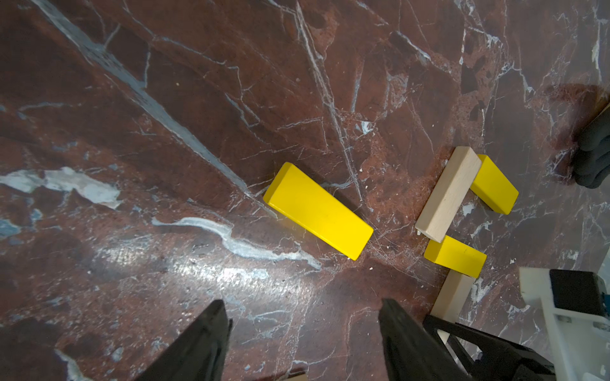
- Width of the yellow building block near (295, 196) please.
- About 29 millimetres across.
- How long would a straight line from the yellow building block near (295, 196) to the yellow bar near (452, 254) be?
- Around 195 millimetres, point to point.
